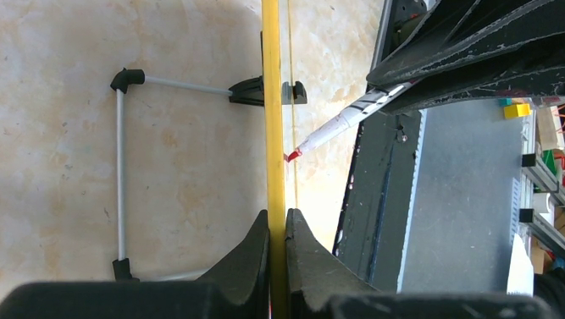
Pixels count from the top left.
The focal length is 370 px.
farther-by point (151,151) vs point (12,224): 6 cm.
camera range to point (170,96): 29 cm.
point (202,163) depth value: 30 cm.
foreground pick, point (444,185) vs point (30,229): Point (30,229).
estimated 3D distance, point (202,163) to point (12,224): 13 cm.
